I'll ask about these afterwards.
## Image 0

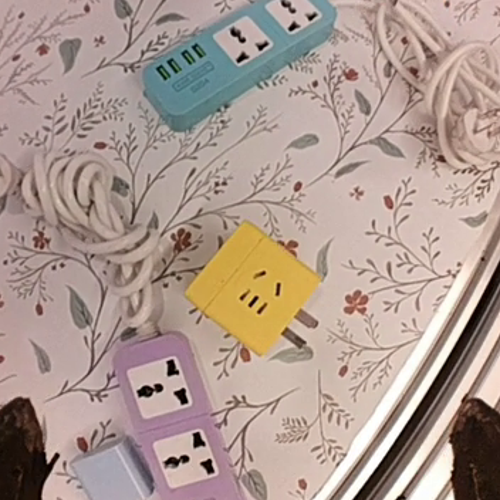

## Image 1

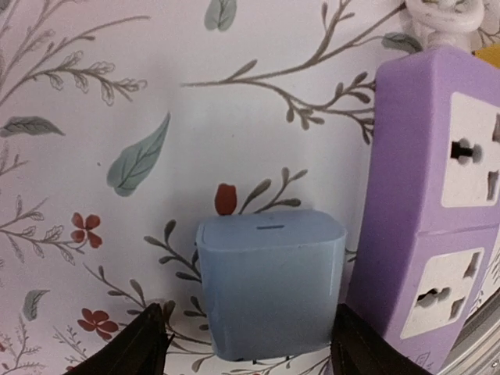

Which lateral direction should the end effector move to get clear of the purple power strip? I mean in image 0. right
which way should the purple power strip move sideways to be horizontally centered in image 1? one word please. left
